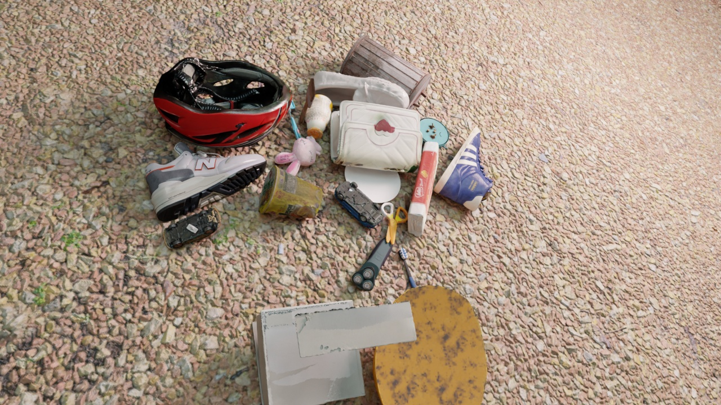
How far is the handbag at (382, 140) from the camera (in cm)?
116.9
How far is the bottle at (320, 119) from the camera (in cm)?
119.3
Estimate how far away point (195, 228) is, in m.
0.943
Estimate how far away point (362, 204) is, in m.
1.089
